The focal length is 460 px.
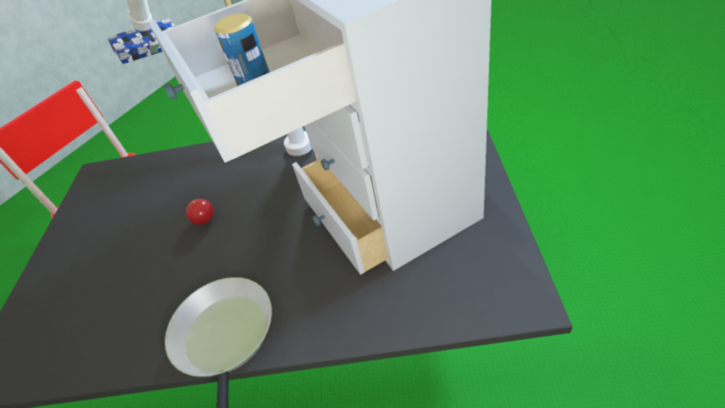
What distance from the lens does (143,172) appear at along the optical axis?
1.524 meters

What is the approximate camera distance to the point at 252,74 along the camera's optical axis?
0.823m

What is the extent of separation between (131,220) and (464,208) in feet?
3.183

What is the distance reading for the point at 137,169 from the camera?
5.052 ft

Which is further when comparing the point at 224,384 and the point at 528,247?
the point at 528,247

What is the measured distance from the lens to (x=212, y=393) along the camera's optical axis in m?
1.752

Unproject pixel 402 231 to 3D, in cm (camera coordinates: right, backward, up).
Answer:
(8.8, -101.2, -6.0)

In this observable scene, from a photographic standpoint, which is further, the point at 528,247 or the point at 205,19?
the point at 528,247

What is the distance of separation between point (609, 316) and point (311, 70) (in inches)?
60.78

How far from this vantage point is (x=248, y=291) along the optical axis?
1088mm

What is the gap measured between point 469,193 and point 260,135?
0.536 metres

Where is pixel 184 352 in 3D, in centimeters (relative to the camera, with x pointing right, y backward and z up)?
(-39.3, -101.6, -32.9)

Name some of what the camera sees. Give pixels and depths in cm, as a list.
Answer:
- can [241, 48]: 78.7 cm
- pan [218, 330]: 104.4 cm

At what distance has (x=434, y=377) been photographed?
165.3cm

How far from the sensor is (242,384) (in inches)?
69.09

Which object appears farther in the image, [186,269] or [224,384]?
[186,269]

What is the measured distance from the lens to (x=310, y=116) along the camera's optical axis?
750mm

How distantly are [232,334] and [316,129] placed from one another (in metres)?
0.499
